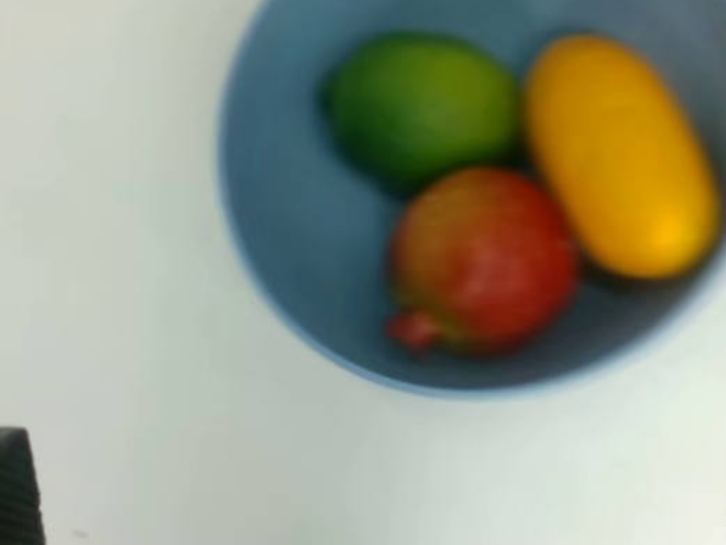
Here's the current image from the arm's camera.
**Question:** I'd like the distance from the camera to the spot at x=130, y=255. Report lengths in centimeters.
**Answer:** 42.1

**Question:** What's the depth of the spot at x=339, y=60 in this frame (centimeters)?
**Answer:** 35.0

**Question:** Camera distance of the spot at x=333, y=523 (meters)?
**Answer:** 0.377

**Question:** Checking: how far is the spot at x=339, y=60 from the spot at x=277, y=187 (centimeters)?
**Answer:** 6.0

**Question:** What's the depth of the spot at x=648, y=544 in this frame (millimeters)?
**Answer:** 345

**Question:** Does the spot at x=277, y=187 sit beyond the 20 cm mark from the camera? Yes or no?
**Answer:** yes

